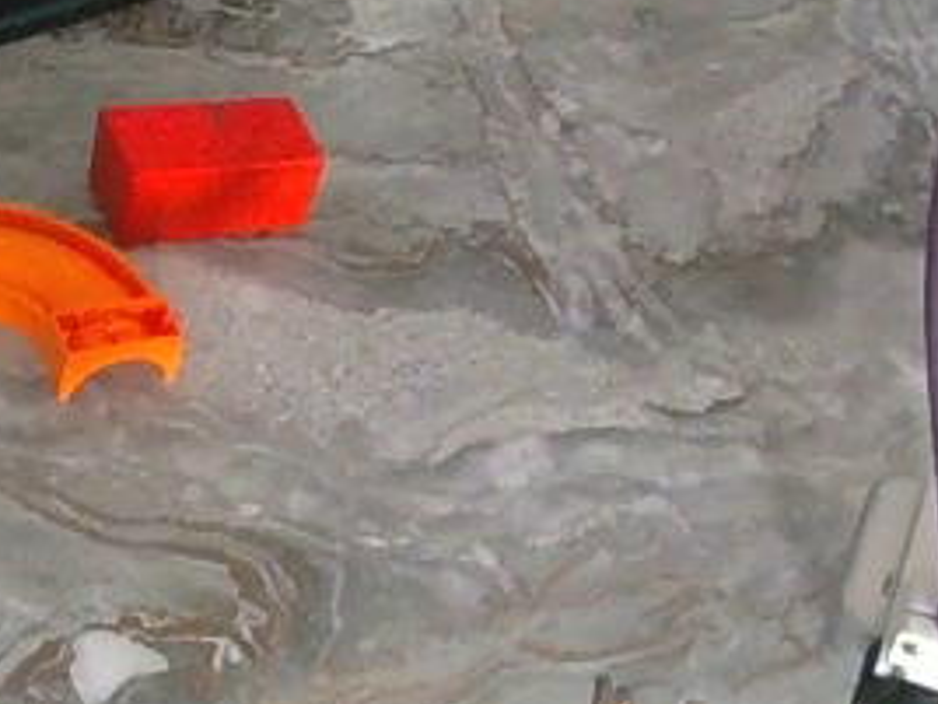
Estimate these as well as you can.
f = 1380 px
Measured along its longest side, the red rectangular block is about 6.6 centimetres.
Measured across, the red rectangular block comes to 3.9 centimetres.
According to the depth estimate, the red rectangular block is 39.0 centimetres from the camera.
